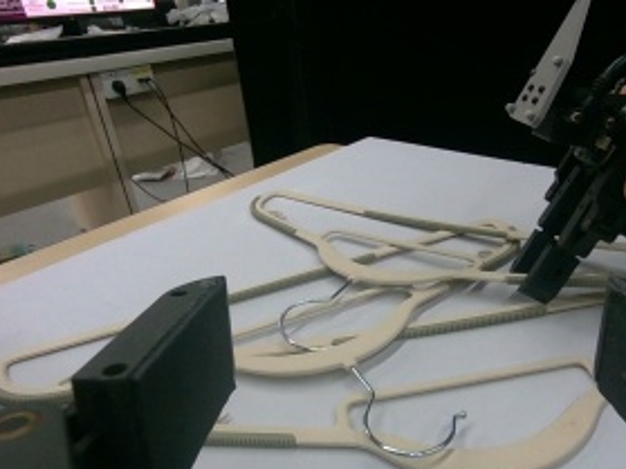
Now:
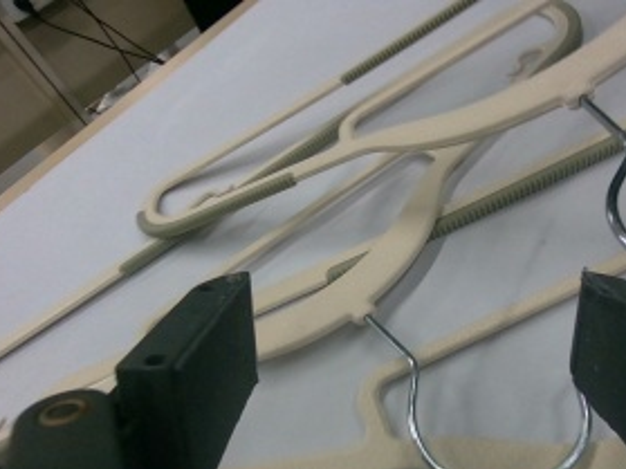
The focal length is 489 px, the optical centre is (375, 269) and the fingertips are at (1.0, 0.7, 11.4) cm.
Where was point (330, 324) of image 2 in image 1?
[328, 366]
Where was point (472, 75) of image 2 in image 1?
[445, 254]
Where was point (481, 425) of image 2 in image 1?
[401, 431]
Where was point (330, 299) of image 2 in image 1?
[331, 354]
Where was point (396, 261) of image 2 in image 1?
[373, 343]
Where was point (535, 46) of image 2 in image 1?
[489, 249]
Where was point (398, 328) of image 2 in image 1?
[368, 378]
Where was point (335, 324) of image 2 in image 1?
[331, 367]
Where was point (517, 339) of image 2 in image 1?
[431, 399]
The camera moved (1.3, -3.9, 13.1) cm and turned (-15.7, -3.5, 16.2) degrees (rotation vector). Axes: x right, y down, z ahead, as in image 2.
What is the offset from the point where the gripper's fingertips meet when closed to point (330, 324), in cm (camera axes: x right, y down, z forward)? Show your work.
In image 1: (328, 366)
Lens distortion: small
Without the rotation = (328, 366) rotated by (15.7, 3.5, -16.2) degrees = (368, 237)
Disparity in y = 237 - 324 = -87 px
Pixels from centre = 237 - 269 = -32 px
Depth = (focal length × move down - pixels from centre × move ahead) / disparity = (489 × (-3.9) - (-32) × 13.1) / (-87) = (-1907.1 - (-419.2)) / (-87) = -1487.9 / (-87) = 17.1 cm
Right of the camera = (x - centre x) × depth / focal length = (330 - 375) × 17.1 / 489 = -1.6 cm
Down from the camera = (y - centre y) × depth / focal length = (324 - 269) × 17.1 / 489 = 1.9 cm
From the fingertips = (right, down, depth) - fingertips = (-1.6, 1.9, 17.1) - (1.0, 0.7, 11.4) = (-2.6, 1.2, 5.7) cm
Is that point where the fingertips would close? no
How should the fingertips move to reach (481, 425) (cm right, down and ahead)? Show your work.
In image 1: (401, 431)
Lens distortion: small
Without the rotation = (401, 431) rotated by (15.7, 3.5, -16.2) degrees = (453, 277)
Disparity in y = 277 - 425 = -148 px
Pixels from centre = 277 - 269 = 8 px
Depth = (focal length × move down - pixels from centre × move ahead) / disparity = (489 × (-3.9) - 8 × 13.1) / (-148) = (-1907.1 - 104.8) / (-148) = -2011.9 / (-148) = 13.6 cm
Right of the camera = (x - centre x) × depth / focal length = (481 - 375) × 13.6 / 489 = 2.9 cm
Down from the camera = (y - centre y) × depth / focal length = (425 - 269) × 13.6 / 489 = 4.3 cm
From the fingertips = (right, down, depth) - fingertips = (2.9, 4.3, 13.6) - (1.0, 0.7, 11.4) = (1.9, 3.6, 2.2) cm
Is that point where the fingertips would close? no
